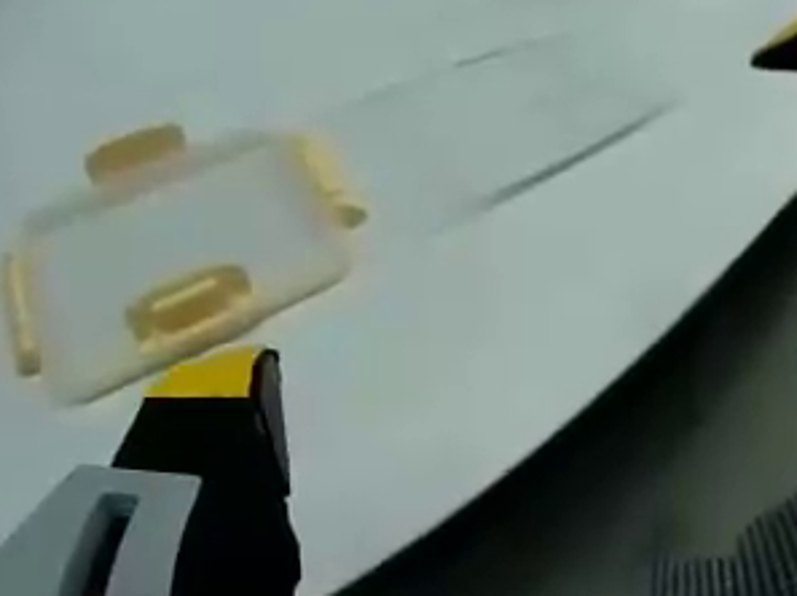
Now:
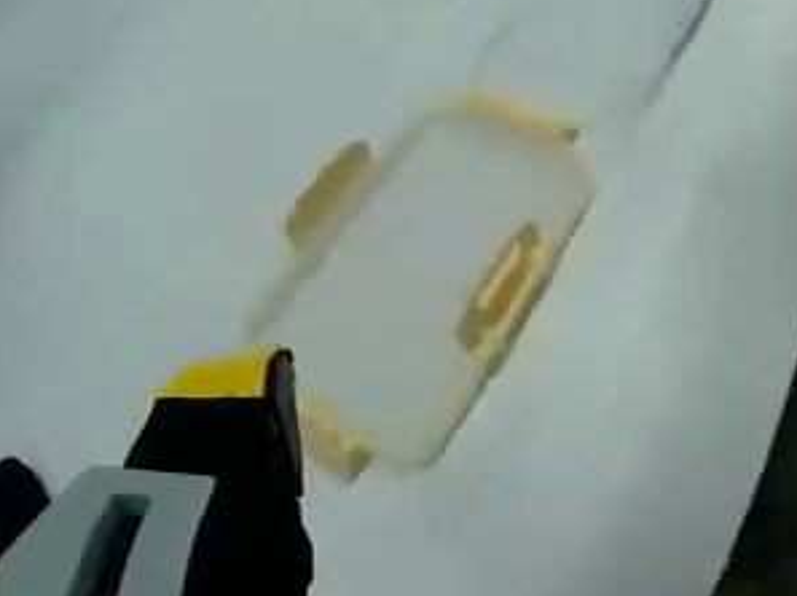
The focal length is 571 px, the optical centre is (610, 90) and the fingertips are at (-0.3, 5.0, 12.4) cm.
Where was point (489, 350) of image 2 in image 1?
[156, 349]
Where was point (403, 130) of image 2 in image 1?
[232, 138]
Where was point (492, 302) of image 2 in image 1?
[167, 311]
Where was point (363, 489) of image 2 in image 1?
[27, 387]
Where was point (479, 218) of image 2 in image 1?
[217, 241]
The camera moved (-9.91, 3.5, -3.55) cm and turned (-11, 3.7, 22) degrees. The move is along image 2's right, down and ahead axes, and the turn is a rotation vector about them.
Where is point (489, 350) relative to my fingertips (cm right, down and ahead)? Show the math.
Match in image 1: (156, 349)
Lens distortion: too large to triangulate
Depth by eye ≈ 20.8 cm
Right of the camera ≈ -4.8 cm
Down from the camera ≈ 10.4 cm
Offset = (right, down, depth) − fingertips = (-4.8, 10.4, 20.8) − (-0.3, 5.0, 12.4) = (-4.5, 5.4, 8.4) cm
Between the fingers? no
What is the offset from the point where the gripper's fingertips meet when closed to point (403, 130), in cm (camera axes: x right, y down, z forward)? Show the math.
Match in image 1: (232, 138)
Lens distortion: too large to triangulate
Depth by eye ≈ 30.5 cm
Right of the camera ≈ -11.6 cm
Down from the camera ≈ 2.2 cm
Offset = (right, down, depth) − fingertips = (-11.6, 2.2, 30.5) − (-0.3, 5.0, 12.4) = (-11.3, -2.8, 18.1) cm
Between the fingers? no
